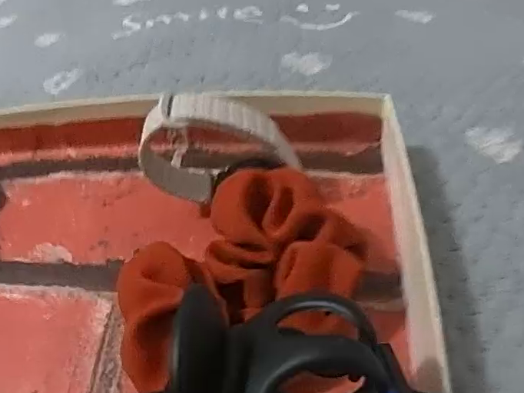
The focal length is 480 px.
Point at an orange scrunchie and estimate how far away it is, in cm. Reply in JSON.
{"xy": [280, 242], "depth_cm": 16.6}
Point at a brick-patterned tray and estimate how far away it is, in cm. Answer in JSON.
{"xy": [14, 371], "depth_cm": 17.2}
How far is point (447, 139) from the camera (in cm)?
27.4
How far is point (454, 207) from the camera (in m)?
0.234
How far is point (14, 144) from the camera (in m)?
0.272
